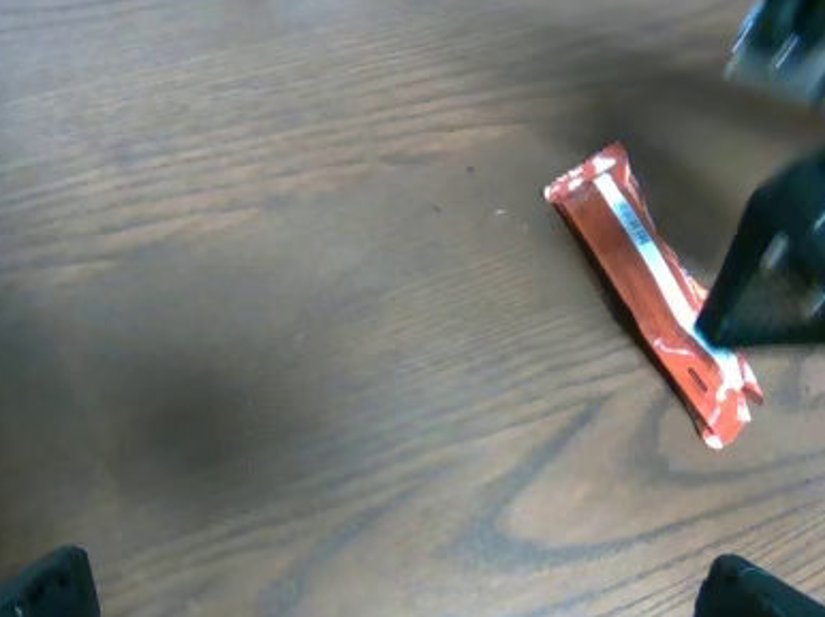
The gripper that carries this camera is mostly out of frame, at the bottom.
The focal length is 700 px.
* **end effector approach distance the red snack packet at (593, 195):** 32.3 cm.
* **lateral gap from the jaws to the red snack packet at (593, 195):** Right: 11.0 cm.
